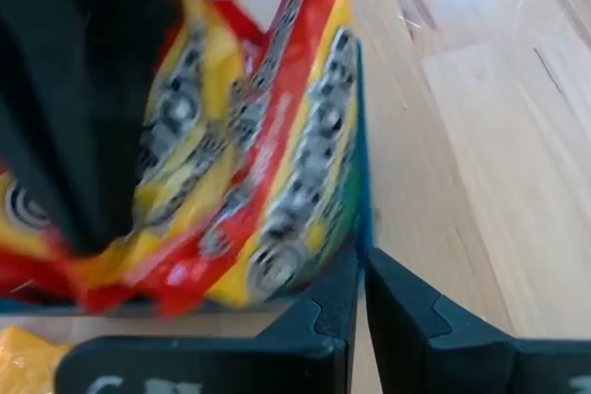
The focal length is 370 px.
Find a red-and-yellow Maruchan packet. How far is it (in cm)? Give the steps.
Position in the image: (239, 260)
Edge pixels: (216, 299), (351, 20)
Apparent span = sqrt((351 - 216)^2 + (299 - 20)^2) = 310 px
True span: about 10.4 cm
Depth = focal length * true span / apparent span = 370 * 10.4 / 310 = 12.4 cm
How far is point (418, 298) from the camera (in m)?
0.073
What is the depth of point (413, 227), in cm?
19.2
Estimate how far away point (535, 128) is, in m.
0.201
